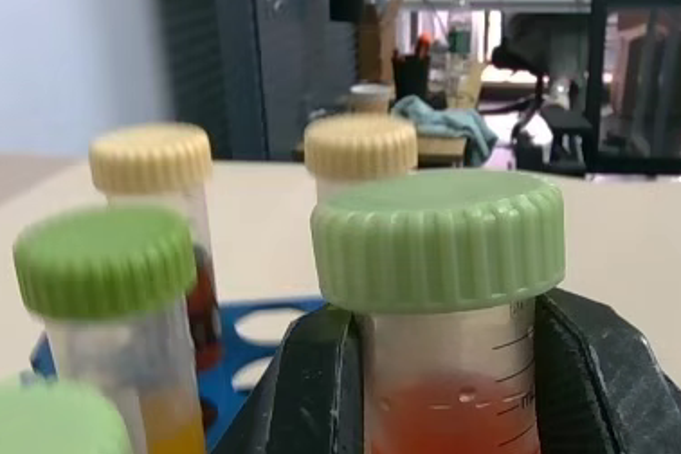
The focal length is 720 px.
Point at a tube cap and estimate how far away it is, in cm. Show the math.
Location: (431, 242)
Edges: (313, 250), (563, 233)
Span in the image = √((563 − 313)² + (250 − 233)²) = 251 px
Real span ≈ 3.0 cm
Depth = focal length × real span / span in the image = 720 × 3.0 / 251 = 8.6 cm
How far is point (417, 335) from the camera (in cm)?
8.7
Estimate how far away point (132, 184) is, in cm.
19.9
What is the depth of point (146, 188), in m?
0.201
